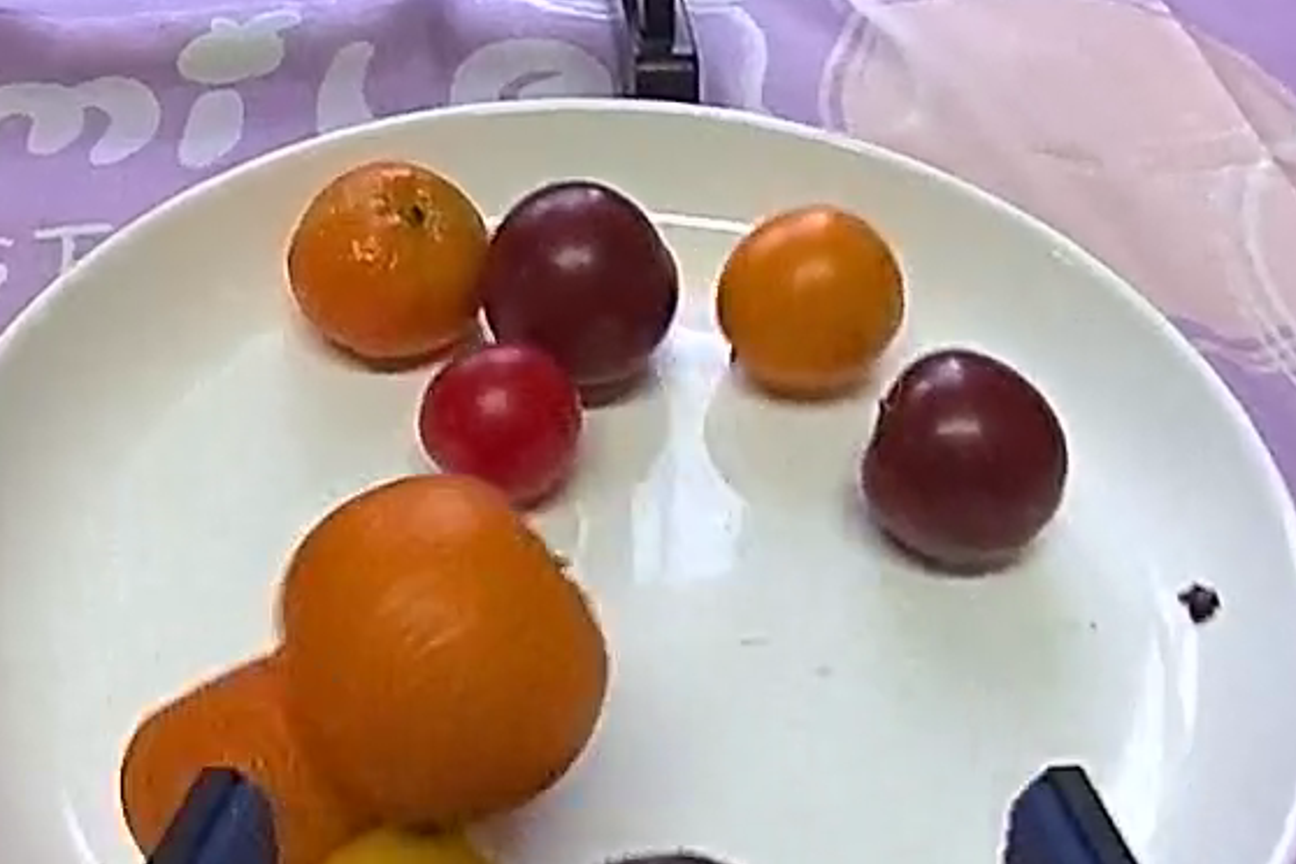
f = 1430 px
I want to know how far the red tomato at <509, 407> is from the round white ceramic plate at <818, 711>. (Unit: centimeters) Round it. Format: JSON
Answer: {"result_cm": 8}
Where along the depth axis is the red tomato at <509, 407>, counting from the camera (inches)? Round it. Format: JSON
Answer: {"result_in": 10}
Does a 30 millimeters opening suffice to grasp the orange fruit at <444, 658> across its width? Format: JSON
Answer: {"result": false}
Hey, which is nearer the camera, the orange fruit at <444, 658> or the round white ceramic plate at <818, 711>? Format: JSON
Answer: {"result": "orange fruit"}
